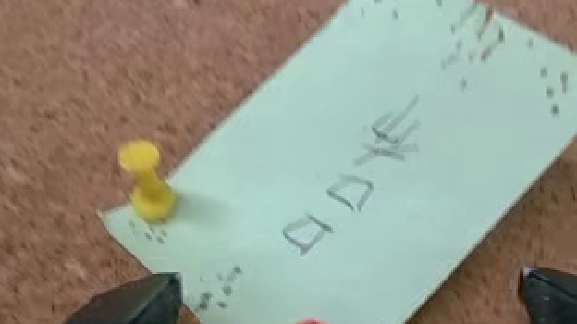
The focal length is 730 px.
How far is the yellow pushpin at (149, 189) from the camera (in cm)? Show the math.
Actual size ≈ 1.5 cm
Edge pixels: (133, 141), (161, 222)
Size in pixels = √((161 - 133)² + (222 - 141)²) = 86 px
Depth = focal length × actual size / size in pixels = 730 × 1.5 / 86 = 12.7 cm
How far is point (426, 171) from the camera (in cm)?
12.3
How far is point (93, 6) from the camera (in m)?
0.168
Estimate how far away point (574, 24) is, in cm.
16.6
